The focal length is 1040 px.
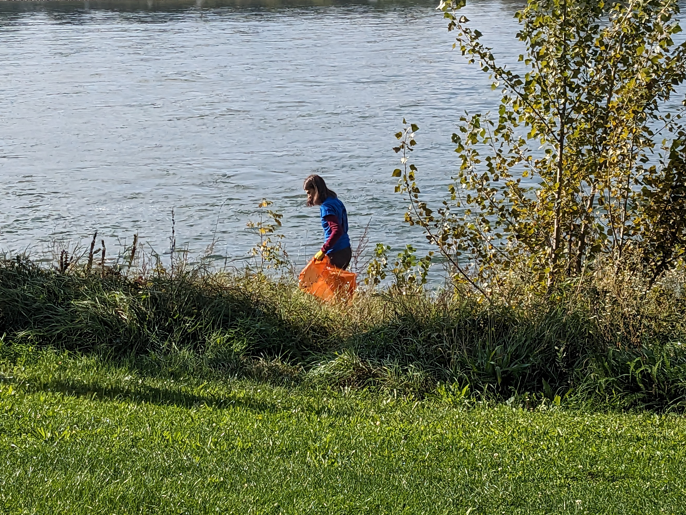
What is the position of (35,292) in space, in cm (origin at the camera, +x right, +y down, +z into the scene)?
(-270, 30, 910)

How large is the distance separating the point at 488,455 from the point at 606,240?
15.0 feet

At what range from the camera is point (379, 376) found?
8.25 meters

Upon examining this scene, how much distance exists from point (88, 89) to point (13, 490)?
38.4 m

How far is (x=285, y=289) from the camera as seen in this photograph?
410 inches

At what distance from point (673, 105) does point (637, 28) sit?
624 inches

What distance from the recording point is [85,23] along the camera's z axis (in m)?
77.9

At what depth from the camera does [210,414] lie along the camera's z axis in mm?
6773

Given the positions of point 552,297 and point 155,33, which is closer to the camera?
point 552,297

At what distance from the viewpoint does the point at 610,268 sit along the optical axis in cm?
952

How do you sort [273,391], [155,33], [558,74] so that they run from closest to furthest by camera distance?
[273,391]
[558,74]
[155,33]

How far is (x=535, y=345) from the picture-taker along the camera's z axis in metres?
8.29

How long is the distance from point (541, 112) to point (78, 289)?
4478mm

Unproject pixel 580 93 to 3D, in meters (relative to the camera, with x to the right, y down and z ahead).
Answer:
(2.19, -1.51, 9.51)

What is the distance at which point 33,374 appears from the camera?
7666 mm

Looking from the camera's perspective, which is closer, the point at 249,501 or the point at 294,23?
the point at 249,501

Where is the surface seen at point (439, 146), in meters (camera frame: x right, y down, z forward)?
(2.66, -3.04, 28.37)

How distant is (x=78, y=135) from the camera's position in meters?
31.6

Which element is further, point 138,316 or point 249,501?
point 138,316

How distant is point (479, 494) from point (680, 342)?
3.41 metres

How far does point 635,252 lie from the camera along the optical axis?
32.0 feet

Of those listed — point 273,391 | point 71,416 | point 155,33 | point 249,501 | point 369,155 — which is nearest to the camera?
point 249,501

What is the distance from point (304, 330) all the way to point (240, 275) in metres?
2.47
